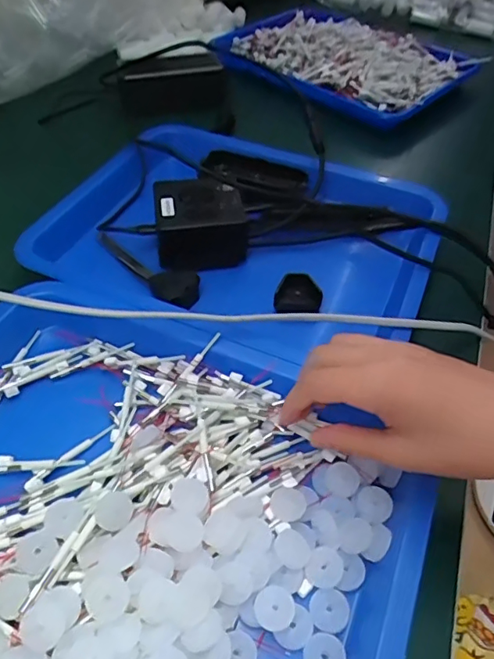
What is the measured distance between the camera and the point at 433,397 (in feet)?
0.852

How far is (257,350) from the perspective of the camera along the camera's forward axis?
0.371 metres

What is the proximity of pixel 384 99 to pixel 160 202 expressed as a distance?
0.355 m

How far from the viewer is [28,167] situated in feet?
1.901

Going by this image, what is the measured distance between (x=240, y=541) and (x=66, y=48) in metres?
0.642

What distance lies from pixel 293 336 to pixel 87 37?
1.786 ft

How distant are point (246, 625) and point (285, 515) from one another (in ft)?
0.199

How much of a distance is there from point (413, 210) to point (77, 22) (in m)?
0.488

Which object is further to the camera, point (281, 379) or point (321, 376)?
point (281, 379)

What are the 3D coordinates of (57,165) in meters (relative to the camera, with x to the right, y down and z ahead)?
(-0.214, -0.185, 0.590)

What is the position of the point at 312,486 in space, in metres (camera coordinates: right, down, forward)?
(0.041, 0.098, 0.329)

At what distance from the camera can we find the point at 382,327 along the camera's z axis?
0.389 meters

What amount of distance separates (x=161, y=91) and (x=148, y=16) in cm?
24.0

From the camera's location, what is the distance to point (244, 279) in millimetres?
474

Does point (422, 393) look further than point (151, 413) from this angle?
No

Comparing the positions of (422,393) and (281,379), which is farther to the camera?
(281,379)

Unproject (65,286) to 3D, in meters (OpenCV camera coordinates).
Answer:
(-0.141, -0.033, 0.407)

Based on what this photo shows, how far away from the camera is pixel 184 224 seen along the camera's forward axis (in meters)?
0.430

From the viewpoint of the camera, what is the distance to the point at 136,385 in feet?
1.212

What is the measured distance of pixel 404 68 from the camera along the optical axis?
0.659 metres

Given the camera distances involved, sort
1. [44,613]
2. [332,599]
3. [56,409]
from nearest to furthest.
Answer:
[44,613]
[332,599]
[56,409]

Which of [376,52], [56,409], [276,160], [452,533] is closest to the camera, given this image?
[452,533]

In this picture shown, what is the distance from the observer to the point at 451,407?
0.257 m
